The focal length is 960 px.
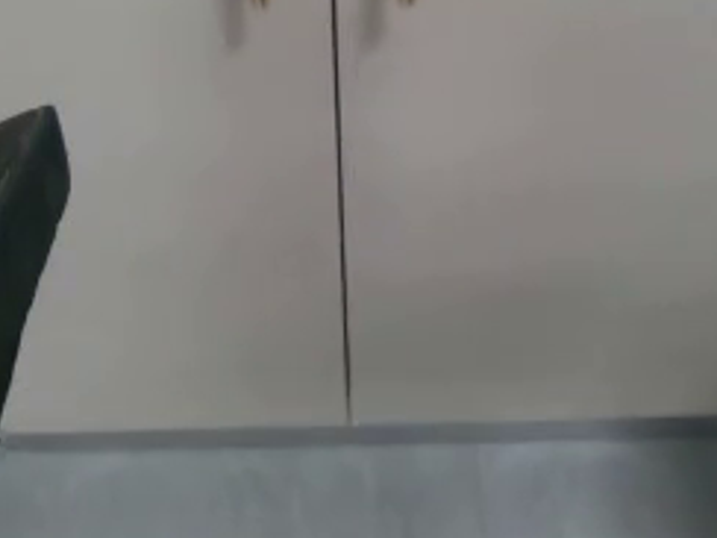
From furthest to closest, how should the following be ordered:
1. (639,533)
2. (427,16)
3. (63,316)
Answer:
(639,533)
(63,316)
(427,16)

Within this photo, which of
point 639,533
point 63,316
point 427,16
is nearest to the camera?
point 427,16

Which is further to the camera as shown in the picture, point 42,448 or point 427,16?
point 42,448

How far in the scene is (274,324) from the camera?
0.773m

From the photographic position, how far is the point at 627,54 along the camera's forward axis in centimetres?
58.2

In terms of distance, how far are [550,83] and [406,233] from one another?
6.30 inches

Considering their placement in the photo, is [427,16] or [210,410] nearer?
[427,16]

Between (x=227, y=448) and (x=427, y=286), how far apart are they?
34.7 cm

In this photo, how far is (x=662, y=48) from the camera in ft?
1.898

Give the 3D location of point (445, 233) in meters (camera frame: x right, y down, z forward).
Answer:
(0.061, -0.027, 0.699)

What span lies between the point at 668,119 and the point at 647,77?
39 millimetres

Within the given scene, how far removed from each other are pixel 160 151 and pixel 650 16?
32.4 cm

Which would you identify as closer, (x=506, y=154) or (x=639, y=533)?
(x=506, y=154)

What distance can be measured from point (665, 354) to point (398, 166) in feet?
1.036

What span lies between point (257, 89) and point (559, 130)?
20.0 centimetres

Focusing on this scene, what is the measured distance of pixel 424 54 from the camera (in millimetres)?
579

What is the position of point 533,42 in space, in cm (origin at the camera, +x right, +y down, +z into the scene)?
(10.5, -13.8, 57.5)

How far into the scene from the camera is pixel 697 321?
780 millimetres

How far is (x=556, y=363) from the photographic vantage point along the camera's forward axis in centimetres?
81.8

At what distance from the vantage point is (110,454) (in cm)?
98.5

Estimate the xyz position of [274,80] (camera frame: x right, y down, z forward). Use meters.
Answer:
(-0.053, -0.118, 0.593)

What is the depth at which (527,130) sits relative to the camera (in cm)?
62.7

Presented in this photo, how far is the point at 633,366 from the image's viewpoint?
82.3cm
